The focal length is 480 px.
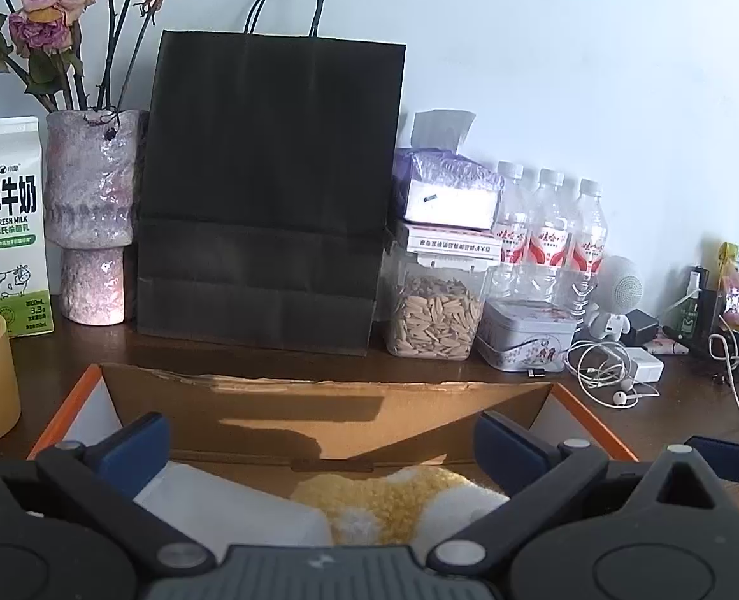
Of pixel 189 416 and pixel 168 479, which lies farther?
pixel 189 416

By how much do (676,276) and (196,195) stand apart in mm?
728

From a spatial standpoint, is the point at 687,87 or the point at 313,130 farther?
the point at 687,87

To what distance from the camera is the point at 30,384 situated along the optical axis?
0.340m

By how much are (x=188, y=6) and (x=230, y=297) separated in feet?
1.167

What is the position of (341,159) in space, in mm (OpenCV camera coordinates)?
(-26, -136, 449)

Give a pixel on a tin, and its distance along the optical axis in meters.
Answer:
(525, 336), 0.509 meters

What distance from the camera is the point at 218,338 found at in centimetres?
48.6

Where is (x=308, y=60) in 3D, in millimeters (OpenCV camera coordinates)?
(-56, -235, 424)

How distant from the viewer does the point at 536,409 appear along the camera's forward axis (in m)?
0.342

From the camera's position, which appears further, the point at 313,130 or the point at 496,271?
the point at 496,271

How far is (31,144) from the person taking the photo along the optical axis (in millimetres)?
368

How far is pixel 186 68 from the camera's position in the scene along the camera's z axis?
1.344 ft

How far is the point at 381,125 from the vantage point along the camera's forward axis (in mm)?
438

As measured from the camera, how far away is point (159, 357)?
43.9cm

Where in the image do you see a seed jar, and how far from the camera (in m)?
[433, 307], 0.501 m

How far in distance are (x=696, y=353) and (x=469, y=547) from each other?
767 mm

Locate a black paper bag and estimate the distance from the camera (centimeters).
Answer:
[265,193], 45.4 centimeters

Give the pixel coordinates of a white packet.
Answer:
(230,511)

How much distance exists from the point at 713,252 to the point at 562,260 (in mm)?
365

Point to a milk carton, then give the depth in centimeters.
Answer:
(13, 231), 37.4 centimeters

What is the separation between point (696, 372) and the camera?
58.2cm
